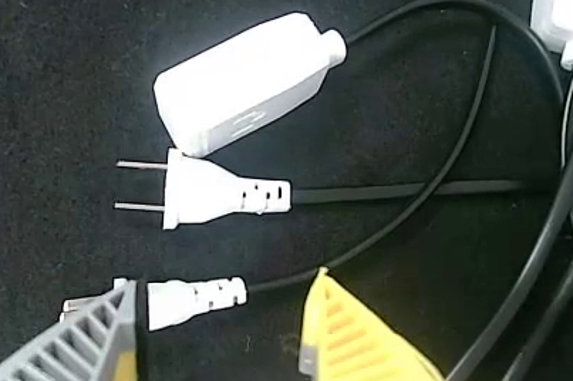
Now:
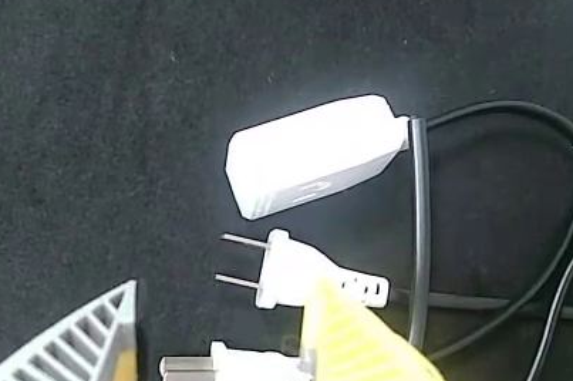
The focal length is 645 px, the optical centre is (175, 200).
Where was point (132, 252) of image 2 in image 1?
[19, 209]
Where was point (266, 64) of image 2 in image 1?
out of view
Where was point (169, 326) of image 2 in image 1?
[69, 274]
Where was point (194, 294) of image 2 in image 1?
[88, 239]
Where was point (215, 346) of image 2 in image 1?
[115, 284]
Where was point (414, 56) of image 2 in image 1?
out of view
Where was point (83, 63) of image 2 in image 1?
out of view
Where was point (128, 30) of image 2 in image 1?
out of view
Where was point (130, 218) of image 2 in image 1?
[10, 177]
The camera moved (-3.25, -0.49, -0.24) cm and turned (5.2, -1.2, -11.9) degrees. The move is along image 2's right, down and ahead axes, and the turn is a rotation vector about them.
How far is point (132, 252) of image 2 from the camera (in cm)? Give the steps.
Match in image 1: (19, 209)
Lens distortion: small
Without the rotation = (19, 209) rotated by (-5.2, 1.2, 11.9) degrees = (28, 236)
Parallax in x = 28 - 132 = -104 px
Pixels from centre = 28 - 175 = -147 px
Depth = (focal length * move right - pixels from centre * move ahead) / parallax = (645 * (-3.25) - (-147) * (-0.24)) / (-104) = (-2096.25 - 35.28) / (-104) = -2131.53 / (-104) = 20.5 cm
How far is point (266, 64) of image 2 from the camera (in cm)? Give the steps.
Match in image 1: out of view, so can't triangulate
Depth by eye: about 22.3 cm
